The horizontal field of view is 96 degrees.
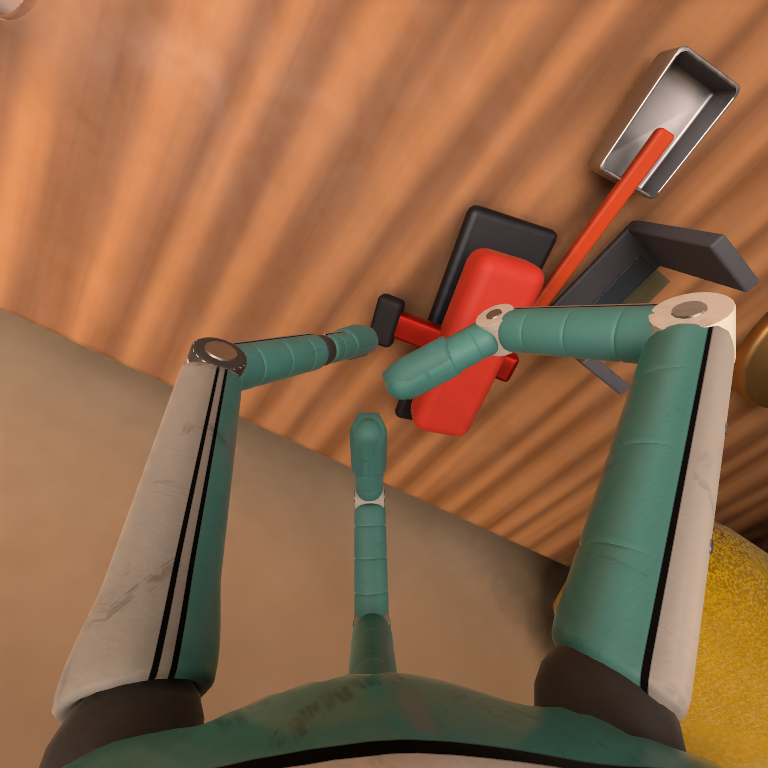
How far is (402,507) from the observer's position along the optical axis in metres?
0.562

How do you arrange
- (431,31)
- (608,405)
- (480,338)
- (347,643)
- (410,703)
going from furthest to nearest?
(608,405)
(347,643)
(431,31)
(480,338)
(410,703)

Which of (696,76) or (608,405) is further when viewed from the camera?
(608,405)

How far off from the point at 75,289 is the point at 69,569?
226 millimetres

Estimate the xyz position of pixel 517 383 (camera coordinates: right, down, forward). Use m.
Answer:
(0.142, -0.001, 0.363)

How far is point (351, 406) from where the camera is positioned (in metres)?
0.367

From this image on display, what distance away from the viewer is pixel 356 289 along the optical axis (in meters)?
0.301

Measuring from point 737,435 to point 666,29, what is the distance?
0.436m

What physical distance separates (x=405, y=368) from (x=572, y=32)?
0.271 meters

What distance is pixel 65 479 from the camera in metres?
0.309

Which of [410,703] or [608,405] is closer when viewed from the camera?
[410,703]

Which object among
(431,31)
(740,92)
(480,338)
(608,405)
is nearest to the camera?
(480,338)

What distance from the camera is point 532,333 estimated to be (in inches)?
3.96

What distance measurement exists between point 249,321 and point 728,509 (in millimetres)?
697

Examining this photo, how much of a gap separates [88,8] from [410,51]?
7.68 inches

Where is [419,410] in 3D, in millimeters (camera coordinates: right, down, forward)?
(31, 23, 300)

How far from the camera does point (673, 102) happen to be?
9.35 inches

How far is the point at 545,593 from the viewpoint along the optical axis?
0.625 m

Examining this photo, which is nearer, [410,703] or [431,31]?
[410,703]

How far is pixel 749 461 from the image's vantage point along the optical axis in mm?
448

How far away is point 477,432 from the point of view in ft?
1.299

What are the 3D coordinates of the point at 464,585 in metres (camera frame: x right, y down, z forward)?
(0.121, 0.303, 0.515)

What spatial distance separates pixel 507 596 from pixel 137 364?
61.2cm
